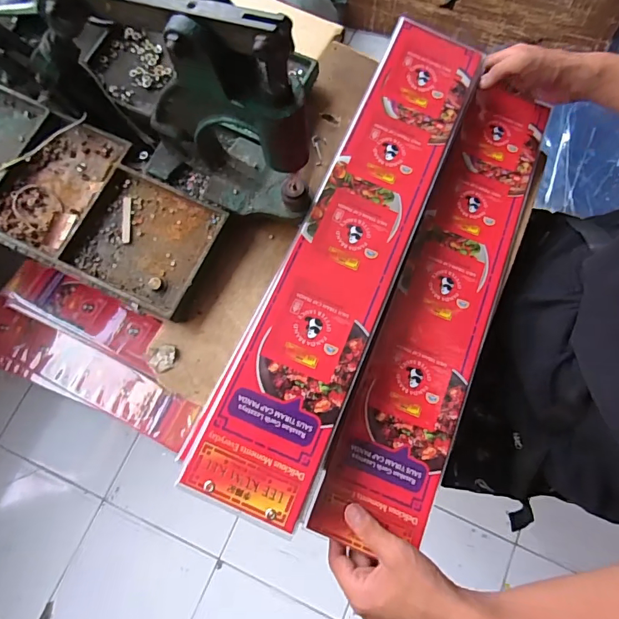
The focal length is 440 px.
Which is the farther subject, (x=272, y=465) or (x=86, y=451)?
(x=86, y=451)

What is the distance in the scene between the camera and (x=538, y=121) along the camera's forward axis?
54.8 centimetres

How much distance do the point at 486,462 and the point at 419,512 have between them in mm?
151

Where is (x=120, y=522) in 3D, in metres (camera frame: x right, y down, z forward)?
(-0.465, 0.523, 1.149)

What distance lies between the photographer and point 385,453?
45.2cm

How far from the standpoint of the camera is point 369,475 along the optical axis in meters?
0.445

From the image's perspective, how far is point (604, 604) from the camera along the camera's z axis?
1.132ft

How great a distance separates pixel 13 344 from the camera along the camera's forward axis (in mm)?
1109

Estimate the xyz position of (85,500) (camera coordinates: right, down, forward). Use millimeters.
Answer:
(-560, 476, 1171)

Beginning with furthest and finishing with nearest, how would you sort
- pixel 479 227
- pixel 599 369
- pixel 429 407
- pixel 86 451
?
1. pixel 86 451
2. pixel 479 227
3. pixel 429 407
4. pixel 599 369

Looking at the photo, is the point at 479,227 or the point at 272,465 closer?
the point at 272,465

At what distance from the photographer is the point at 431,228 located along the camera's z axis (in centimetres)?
50.2

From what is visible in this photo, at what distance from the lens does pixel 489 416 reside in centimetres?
53.3

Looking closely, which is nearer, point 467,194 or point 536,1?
point 467,194

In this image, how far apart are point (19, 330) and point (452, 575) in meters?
1.208

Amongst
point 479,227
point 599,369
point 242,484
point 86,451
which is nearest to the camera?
point 599,369

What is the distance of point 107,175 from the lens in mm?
508

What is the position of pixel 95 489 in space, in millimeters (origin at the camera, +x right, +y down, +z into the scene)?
(-540, 454, 1179)

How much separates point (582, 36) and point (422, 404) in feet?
4.803

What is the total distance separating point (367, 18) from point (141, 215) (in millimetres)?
1291

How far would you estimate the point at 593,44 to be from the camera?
1.291 meters

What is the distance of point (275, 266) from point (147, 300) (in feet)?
0.466

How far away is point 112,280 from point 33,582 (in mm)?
1065
